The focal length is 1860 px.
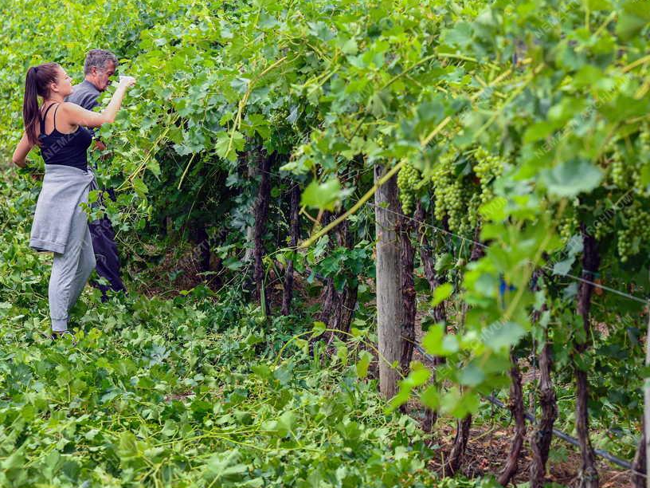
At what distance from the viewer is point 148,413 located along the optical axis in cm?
793

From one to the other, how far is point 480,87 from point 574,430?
2658 millimetres

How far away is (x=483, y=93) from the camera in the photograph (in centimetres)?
515

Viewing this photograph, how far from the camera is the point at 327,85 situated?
7711 millimetres

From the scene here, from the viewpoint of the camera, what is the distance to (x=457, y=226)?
22.8 feet

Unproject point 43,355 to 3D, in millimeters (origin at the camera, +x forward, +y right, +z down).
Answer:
(9366, -1419, 560)

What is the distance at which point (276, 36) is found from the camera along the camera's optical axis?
8.20 meters

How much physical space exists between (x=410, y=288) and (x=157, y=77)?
209 cm

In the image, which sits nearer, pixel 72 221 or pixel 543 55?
pixel 543 55

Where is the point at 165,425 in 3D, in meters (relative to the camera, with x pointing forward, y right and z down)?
(7.64, -0.66, 0.74)

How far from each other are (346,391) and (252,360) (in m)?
1.84

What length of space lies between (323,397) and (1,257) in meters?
5.52

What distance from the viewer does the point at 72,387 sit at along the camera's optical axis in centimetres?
823

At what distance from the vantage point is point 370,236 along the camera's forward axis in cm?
944

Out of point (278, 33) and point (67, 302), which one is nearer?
point (278, 33)

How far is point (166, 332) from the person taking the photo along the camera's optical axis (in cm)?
1093

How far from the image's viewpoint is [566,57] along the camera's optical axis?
155 inches

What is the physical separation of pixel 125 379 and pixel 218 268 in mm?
4626

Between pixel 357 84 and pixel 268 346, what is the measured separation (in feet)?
16.6

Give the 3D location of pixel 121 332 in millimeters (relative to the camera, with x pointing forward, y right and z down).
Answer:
(10991, -1203, 520)

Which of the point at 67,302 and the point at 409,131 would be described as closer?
the point at 409,131

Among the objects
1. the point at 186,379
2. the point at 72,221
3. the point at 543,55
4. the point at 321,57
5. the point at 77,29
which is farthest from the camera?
the point at 77,29

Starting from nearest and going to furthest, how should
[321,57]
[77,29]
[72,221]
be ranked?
[321,57]
[72,221]
[77,29]
